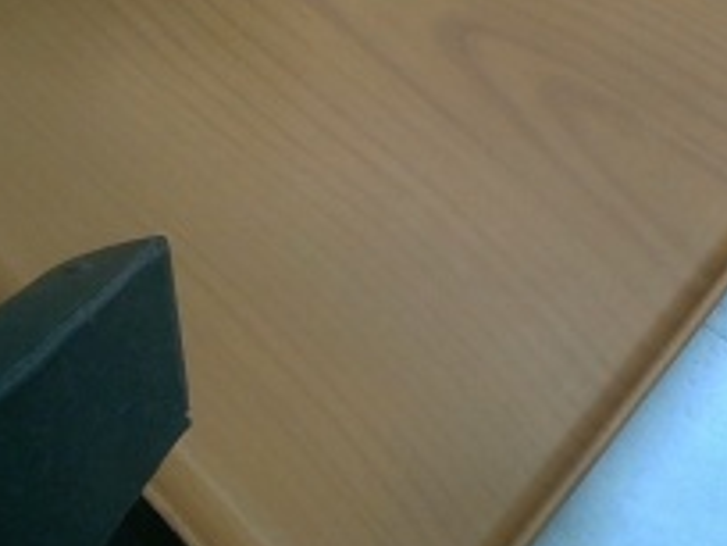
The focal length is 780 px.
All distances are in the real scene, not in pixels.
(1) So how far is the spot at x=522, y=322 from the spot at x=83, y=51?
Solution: 16.4 centimetres
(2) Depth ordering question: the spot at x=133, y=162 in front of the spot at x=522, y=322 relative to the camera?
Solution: no
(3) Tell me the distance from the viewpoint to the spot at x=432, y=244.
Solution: 20.0 centimetres
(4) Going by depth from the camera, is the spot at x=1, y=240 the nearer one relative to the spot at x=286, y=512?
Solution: no
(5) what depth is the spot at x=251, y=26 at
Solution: 24.5 centimetres
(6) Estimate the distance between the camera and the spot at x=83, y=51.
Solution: 25.4 centimetres
